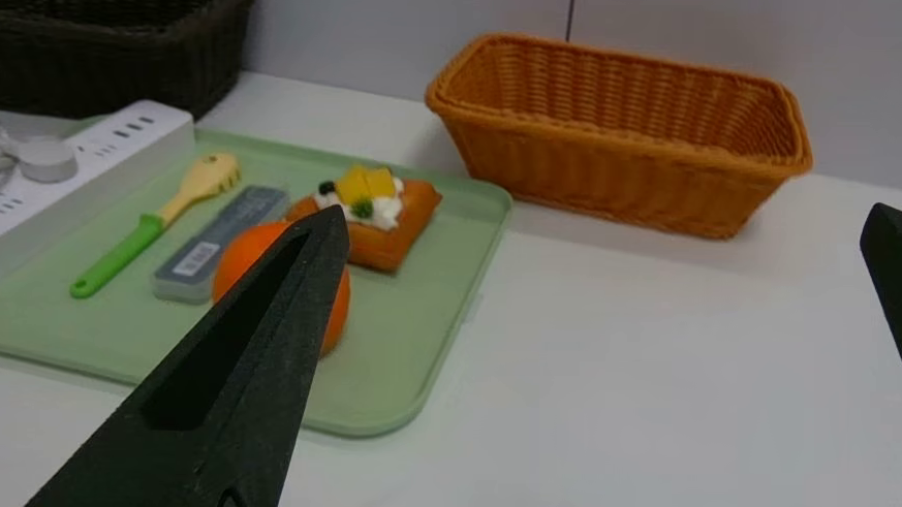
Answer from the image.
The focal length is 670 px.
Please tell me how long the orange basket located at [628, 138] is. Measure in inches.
10.8 inches
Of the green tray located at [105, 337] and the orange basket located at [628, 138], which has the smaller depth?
The green tray
